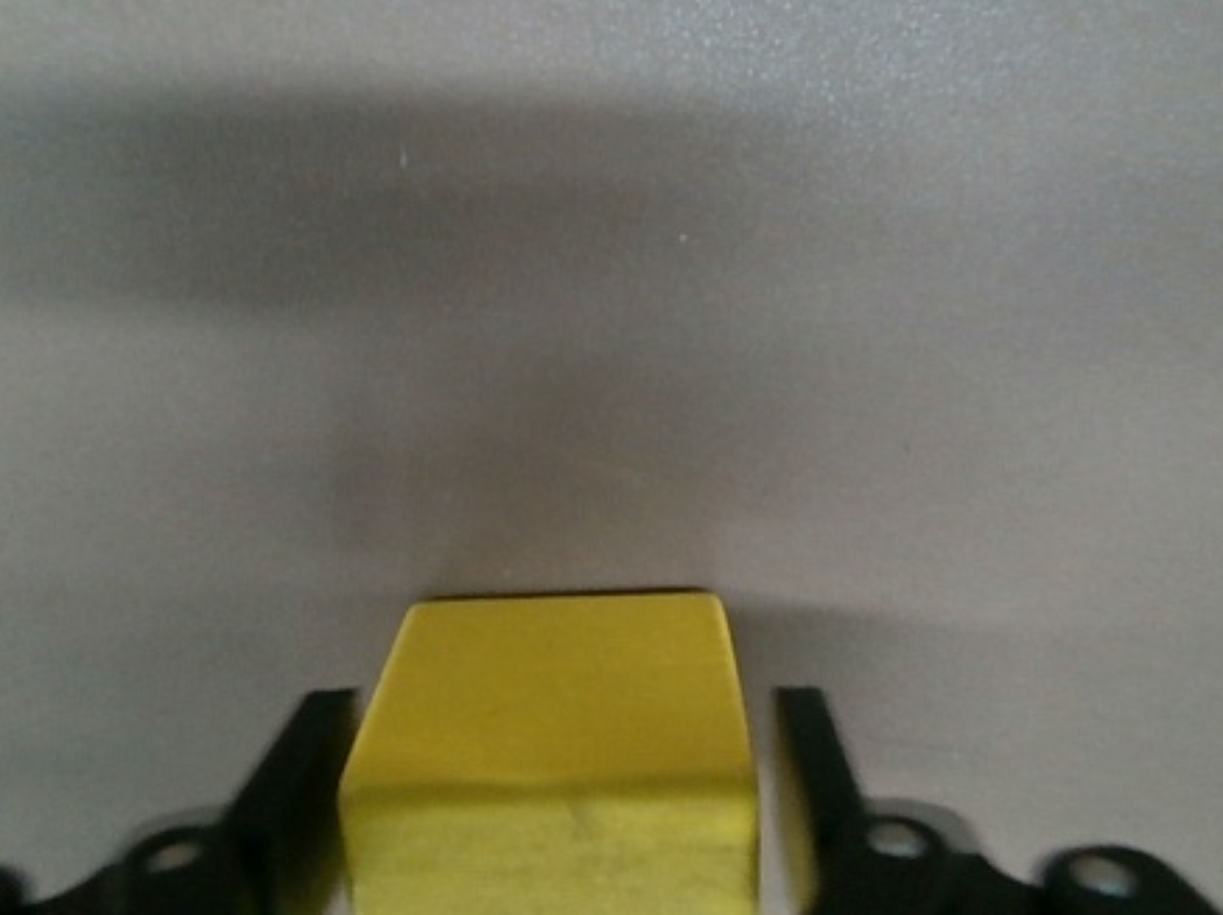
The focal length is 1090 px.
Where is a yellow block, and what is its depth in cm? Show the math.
Pixel: (547, 798)
Edge pixels: (340, 801), (757, 801)
Span in the image = 757 − 340 = 417 px
Actual span ≈ 4.9 cm
Distance from the camera = focal length × actual span ÷ span in the image = 1090 × 4.9 ÷ 417 = 12.8 cm
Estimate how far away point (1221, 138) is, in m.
0.156
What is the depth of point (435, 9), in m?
0.149
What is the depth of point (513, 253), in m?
0.157
